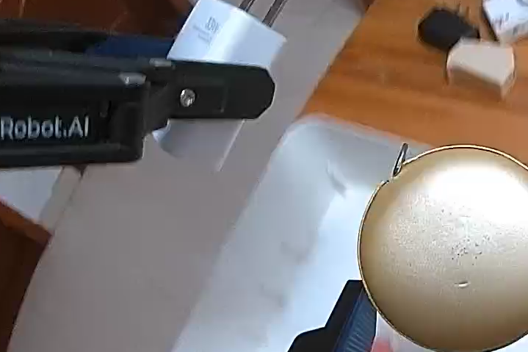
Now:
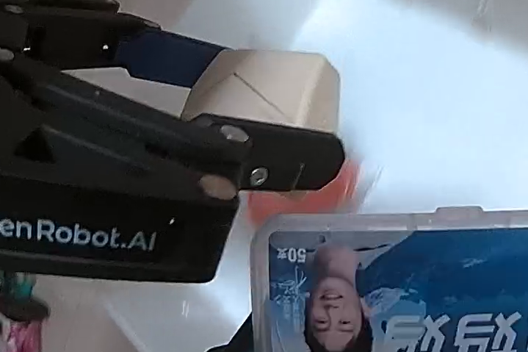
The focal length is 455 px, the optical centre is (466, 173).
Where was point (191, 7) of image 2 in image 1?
[241, 224]
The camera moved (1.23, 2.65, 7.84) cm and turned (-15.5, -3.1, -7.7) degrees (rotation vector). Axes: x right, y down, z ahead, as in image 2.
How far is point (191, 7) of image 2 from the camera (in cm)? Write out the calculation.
In image 1: (241, 224)
Lens distortion: too large to triangulate
Depth by eye ~ 19.0 cm
